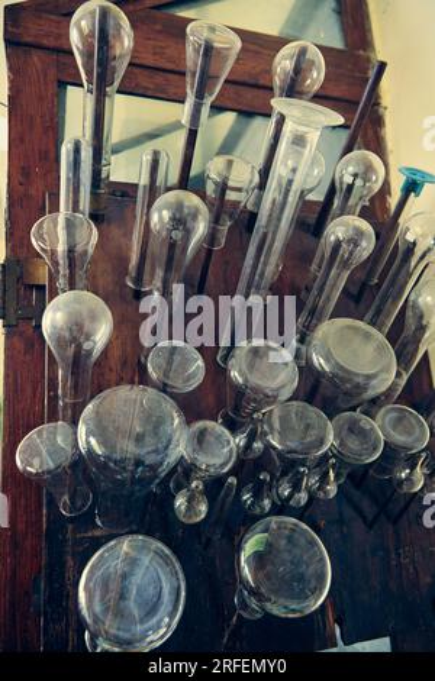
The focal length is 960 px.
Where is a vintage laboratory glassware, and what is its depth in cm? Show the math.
Pixel: (282, 200)
Edges: (224, 365), (311, 105)
Size in the image = sqrt((311 - 224)**2 + (365 - 105)**2) = 274 px
Actual size ~ 31.5 cm
Depth = focal length * actual size / size in the image = 960 * 31.5 / 274 = 110.4 cm
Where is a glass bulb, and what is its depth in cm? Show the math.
Pixel: (76, 345)
Edges: (71, 422), (79, 291)
Size in the image = sqrt((79 - 71)**2 + (422 - 291)**2) = 131 px
Actual size ~ 12.9 cm
Depth = focal length * actual size / size in the image = 960 * 12.9 / 131 = 94.5 cm
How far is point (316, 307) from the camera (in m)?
1.167
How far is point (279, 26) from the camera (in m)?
1.559
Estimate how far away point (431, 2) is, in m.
1.487
